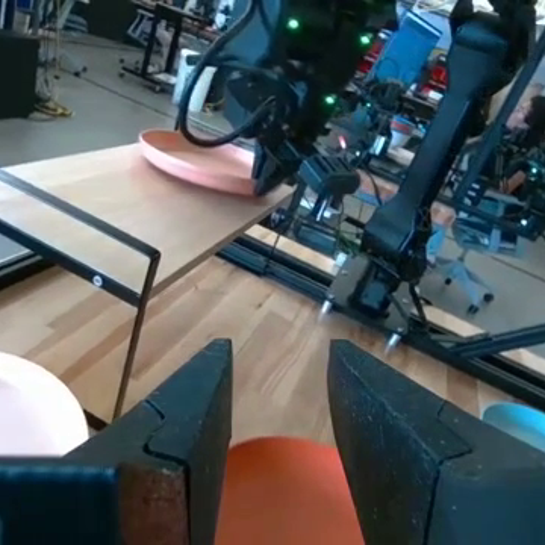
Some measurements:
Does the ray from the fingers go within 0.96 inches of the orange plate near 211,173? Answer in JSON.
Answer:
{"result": false}
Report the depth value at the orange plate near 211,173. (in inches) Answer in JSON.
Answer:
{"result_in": 21.1}
